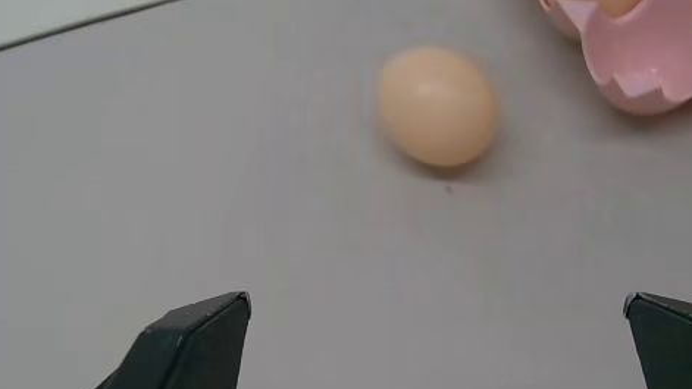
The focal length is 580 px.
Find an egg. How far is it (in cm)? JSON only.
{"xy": [437, 100], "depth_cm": 19.1}
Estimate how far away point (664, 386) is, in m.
0.091
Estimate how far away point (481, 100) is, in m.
0.192
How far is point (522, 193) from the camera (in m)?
0.202
